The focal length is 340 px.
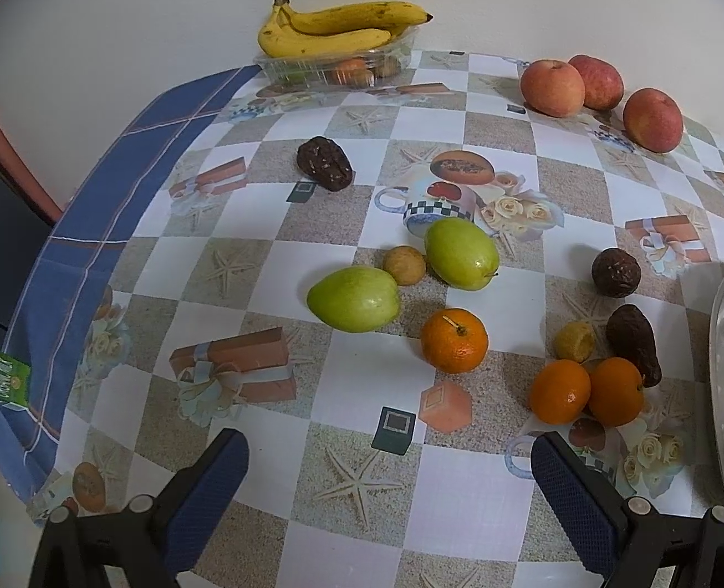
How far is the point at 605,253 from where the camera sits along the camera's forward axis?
18.5 cm

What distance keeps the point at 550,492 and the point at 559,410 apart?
0.079m

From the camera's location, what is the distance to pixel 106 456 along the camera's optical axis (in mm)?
194

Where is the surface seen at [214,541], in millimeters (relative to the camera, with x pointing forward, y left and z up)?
(158, 97, -151)

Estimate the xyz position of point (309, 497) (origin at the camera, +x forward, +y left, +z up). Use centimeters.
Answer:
(16.7, 3.2, -11.5)

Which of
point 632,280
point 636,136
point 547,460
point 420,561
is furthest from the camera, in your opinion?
point 636,136

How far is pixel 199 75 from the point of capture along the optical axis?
504 mm

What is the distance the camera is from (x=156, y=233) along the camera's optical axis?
295 millimetres

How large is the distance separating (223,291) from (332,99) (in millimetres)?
259

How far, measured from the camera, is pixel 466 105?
1.031 ft

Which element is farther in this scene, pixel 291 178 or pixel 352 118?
pixel 352 118

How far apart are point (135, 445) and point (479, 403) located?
0.804 ft

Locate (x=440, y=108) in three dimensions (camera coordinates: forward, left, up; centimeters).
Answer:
(31.3, -7.7, 19.6)

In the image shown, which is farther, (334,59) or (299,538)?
(334,59)

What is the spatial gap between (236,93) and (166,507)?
52.0cm

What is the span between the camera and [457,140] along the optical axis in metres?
0.283

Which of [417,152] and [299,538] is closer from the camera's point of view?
[299,538]

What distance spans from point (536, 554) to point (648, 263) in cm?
23.2

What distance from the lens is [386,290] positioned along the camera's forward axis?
19.0 cm

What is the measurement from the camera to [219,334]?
0.227 metres

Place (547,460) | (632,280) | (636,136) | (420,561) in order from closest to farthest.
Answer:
(547,460) → (420,561) → (632,280) → (636,136)

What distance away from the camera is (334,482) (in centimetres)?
17.0

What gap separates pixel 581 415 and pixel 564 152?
23.8cm
